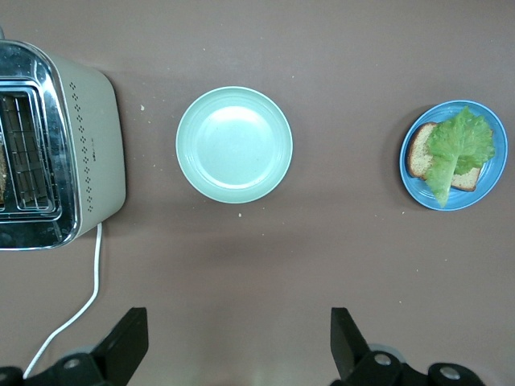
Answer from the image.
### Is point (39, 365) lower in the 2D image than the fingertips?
yes

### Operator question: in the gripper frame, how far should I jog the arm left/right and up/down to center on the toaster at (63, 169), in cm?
22.6 left and 7.6 up

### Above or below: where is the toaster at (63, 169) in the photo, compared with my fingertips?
above

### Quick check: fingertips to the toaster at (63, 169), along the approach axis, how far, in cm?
21.4

